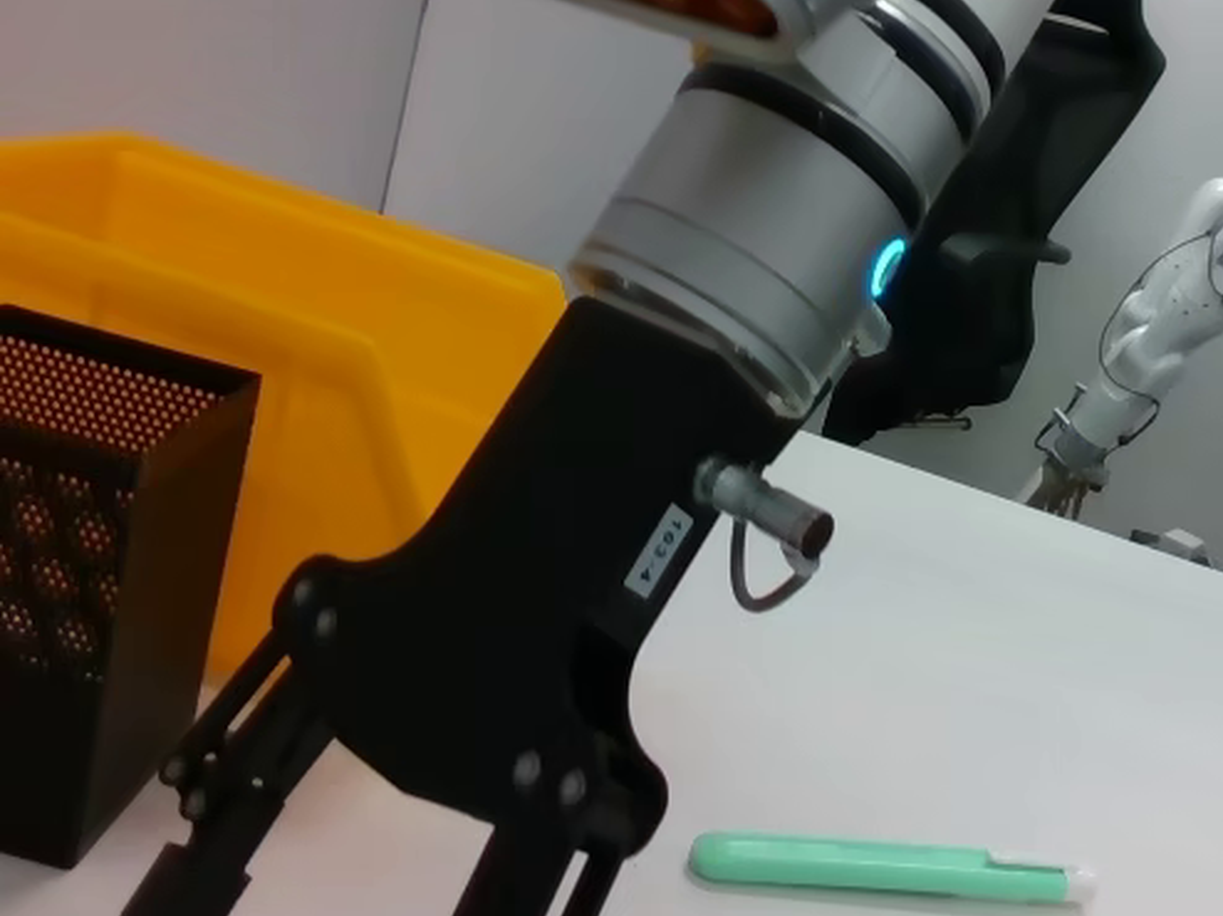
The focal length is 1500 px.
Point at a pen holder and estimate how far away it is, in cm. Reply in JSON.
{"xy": [102, 508], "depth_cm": 33.7}
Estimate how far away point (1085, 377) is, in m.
2.606
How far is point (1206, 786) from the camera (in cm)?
56.8
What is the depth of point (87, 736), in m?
0.351
